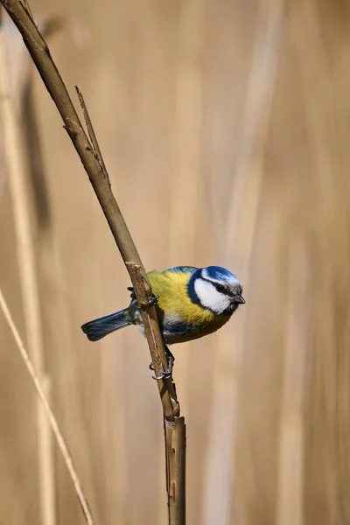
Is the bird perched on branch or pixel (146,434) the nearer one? The bird perched on branch sits closer.
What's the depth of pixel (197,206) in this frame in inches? 25.5 in.
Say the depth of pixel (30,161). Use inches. Roughly 21.6 in.
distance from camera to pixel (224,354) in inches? Its depth is about 25.3 in.
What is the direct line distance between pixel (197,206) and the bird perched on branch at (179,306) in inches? About 4.4 in, straight-line.
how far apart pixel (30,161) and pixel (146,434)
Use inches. It's about 11.4 in.
